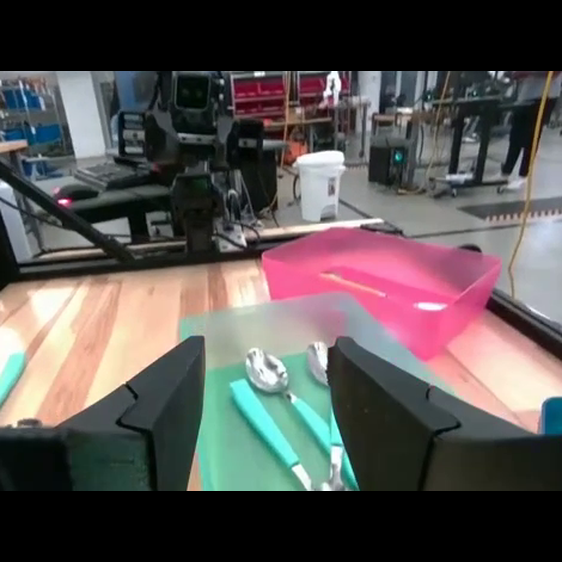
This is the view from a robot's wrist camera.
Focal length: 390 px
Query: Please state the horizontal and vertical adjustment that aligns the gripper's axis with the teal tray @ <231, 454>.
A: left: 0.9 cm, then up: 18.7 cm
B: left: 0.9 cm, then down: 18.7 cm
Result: B
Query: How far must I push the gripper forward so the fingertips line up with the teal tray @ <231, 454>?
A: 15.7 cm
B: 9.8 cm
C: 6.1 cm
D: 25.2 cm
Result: A
